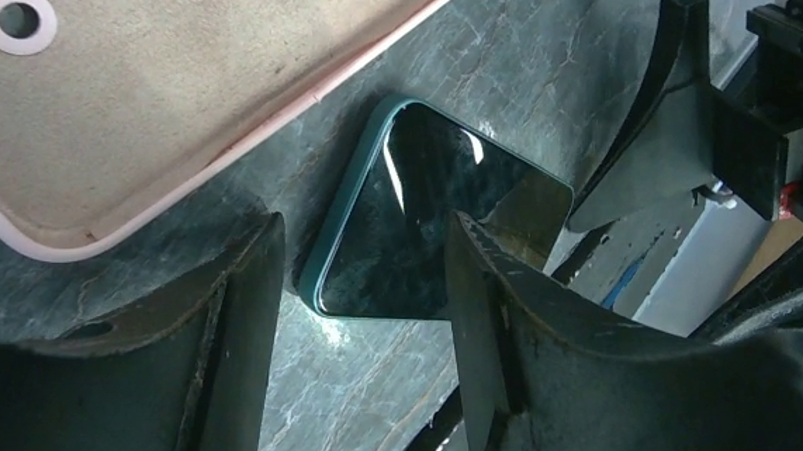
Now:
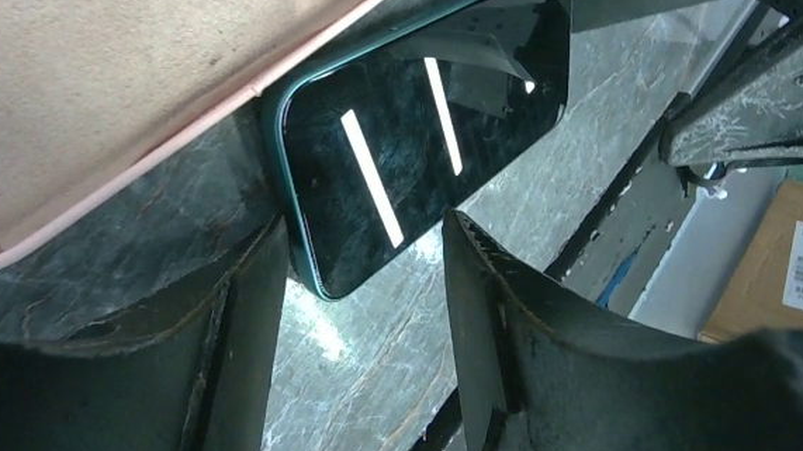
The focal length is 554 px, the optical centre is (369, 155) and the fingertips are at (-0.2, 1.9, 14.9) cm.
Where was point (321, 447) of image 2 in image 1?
[335, 428]
